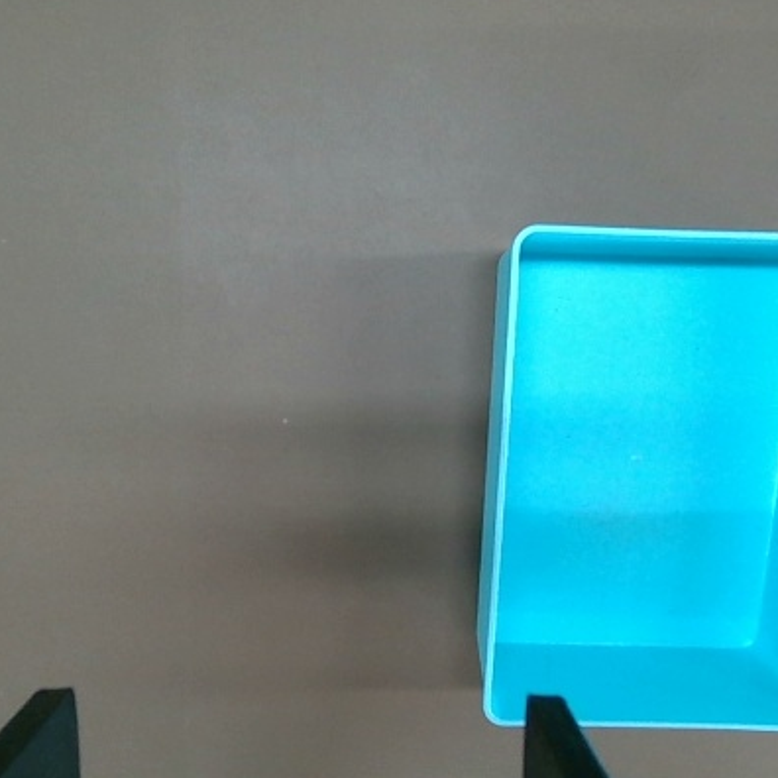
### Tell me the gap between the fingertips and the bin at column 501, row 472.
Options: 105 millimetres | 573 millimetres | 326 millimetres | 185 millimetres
326 millimetres

